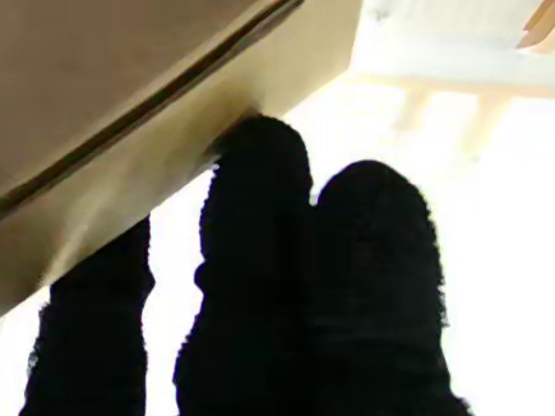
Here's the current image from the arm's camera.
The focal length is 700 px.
Could you tell me how far apart the spot at (509,356) and the spot at (225,5) really are? No need to be exact. Tell me briefly.
It's about 0.47 meters.
Could you tell me how far apart the spot at (41,223) and the spot at (243,250) really are? No need to be exact. Tell me briefly.
It's about 0.03 meters.
Could you tell me how far apart the spot at (86,9) and the spot at (525,248) really are? No need to be exact. Tell me briefly.
It's about 0.49 meters.
Ranking the spot at (504,276) and the spot at (41,223) by distance from the camera, which comes out farther? Tell me briefly.
I'd go with the spot at (504,276).
the depth at the spot at (509,356)? No need to be exact. Tell me briefly.
0.54 meters from the camera.
The spot at (86,9) or the spot at (525,248), which one's closer? Tell me briefly.
The spot at (86,9).
